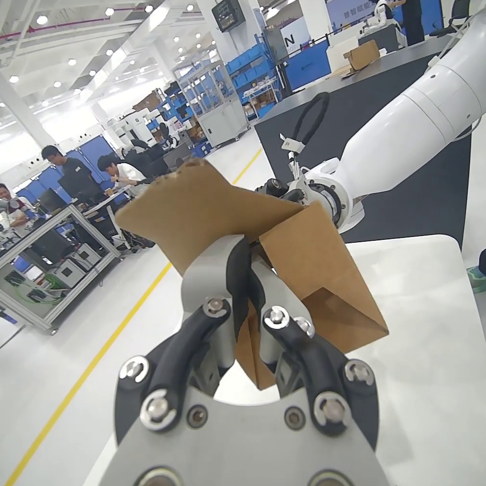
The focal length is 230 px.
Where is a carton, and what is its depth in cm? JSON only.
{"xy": [321, 269], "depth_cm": 11.5}
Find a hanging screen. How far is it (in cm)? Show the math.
Location: (226, 11)
Edges: (215, 19), (241, 8)
Size in pixels = √((241 - 215)² + (19 - 8)²) = 28 px
Physical size ≈ 60.3 cm
Depth = focal length · physical size / size in pixels = 230 · 60.3 / 28 = 495.3 cm
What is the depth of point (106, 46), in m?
5.158
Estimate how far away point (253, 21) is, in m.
4.741
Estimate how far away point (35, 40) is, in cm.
373.9
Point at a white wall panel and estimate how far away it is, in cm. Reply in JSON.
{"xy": [293, 45], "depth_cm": 542.6}
